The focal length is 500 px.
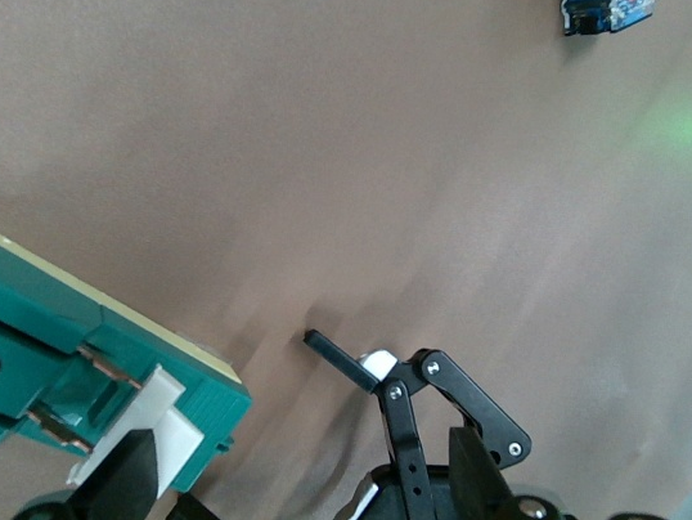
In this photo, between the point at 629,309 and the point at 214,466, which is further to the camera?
the point at 629,309

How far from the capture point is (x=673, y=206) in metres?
0.38

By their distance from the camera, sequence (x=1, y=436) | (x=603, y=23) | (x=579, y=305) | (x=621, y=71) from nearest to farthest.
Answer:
1. (x=1, y=436)
2. (x=603, y=23)
3. (x=621, y=71)
4. (x=579, y=305)

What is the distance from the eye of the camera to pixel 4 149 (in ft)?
0.51

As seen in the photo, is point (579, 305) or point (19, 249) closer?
point (19, 249)

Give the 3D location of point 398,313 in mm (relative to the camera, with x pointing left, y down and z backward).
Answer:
(-27, 28, -261)

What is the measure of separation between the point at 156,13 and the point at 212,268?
0.310 ft

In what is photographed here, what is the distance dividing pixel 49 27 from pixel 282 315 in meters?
0.14

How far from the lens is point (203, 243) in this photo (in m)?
0.20

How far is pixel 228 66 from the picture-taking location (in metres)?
0.18

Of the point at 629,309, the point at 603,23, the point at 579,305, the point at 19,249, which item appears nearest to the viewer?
the point at 19,249

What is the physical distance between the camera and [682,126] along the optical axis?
14.12 inches

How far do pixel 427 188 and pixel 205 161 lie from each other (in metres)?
0.11

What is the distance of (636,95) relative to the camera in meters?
0.32

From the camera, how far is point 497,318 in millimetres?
305

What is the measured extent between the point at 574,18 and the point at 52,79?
251mm

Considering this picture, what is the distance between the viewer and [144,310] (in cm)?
19.1

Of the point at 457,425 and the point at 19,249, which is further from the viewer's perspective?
the point at 457,425

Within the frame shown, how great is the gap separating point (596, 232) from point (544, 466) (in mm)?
183

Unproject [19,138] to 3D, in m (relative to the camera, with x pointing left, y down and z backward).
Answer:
(0.104, -0.039, -0.155)

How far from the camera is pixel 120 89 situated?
6.56 inches

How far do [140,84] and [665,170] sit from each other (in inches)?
14.13

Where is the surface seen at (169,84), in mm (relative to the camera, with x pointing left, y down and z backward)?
(63, -62, -174)
